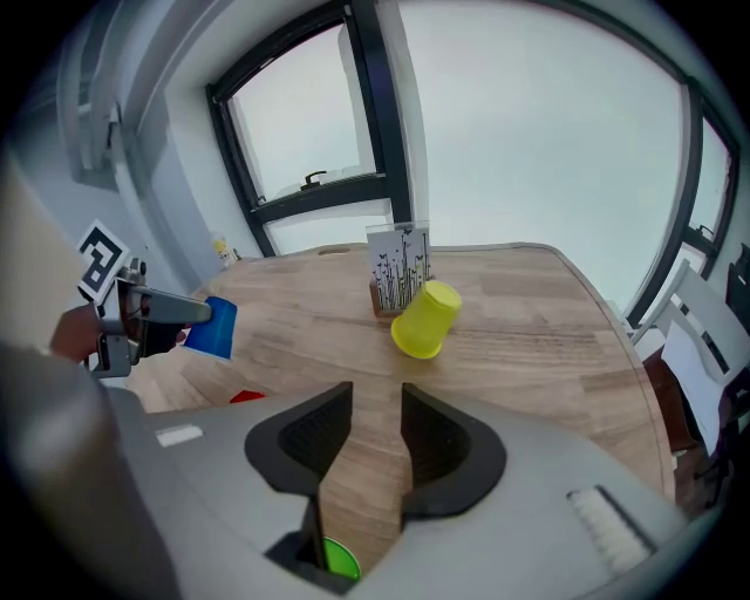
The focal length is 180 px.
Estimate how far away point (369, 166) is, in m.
0.650
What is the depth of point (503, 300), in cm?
27.1
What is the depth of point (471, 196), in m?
0.618
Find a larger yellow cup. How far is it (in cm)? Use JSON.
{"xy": [424, 320], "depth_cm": 18.8}
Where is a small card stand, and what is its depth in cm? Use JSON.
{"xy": [395, 272], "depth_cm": 26.3}
